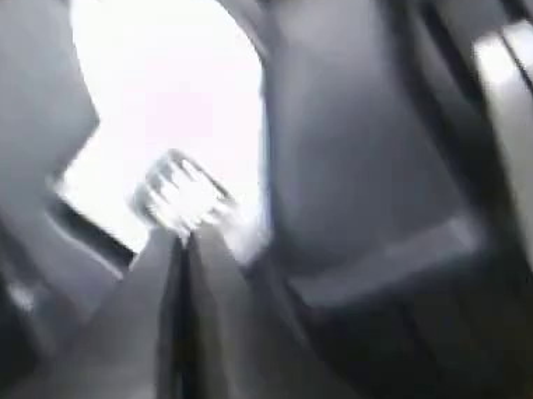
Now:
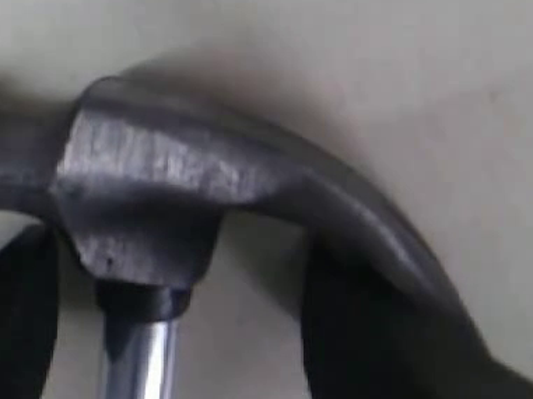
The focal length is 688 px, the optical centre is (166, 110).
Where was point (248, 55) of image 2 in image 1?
out of view
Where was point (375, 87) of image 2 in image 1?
out of view
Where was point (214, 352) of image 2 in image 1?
out of view
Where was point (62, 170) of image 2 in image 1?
out of view
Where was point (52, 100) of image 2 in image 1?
out of view
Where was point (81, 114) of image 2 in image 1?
out of view
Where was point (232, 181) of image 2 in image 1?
out of view
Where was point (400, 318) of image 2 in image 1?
on the gripper
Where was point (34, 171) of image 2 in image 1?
out of view
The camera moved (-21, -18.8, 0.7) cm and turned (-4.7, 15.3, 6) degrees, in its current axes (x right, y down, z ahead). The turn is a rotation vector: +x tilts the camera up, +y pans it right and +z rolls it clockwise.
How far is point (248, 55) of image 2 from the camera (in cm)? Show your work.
In image 1: out of view, so can't triangulate
Depth by eye ≈ 11.1 cm
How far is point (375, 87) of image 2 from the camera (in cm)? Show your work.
In image 1: out of view, so can't triangulate
Depth by eye ≈ 11.0 cm
